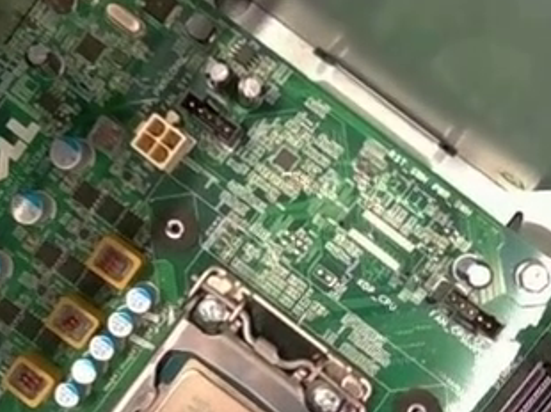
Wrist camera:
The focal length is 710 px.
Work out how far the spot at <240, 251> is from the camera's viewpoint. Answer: About 17.6 cm.
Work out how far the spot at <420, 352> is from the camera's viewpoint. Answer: About 17.5 cm.
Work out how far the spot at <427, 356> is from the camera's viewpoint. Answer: About 17.5 cm.
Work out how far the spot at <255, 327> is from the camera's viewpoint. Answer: About 17.3 cm.
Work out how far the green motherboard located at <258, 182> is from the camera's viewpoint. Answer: About 17.6 cm.
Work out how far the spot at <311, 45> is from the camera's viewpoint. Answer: About 18.4 cm.
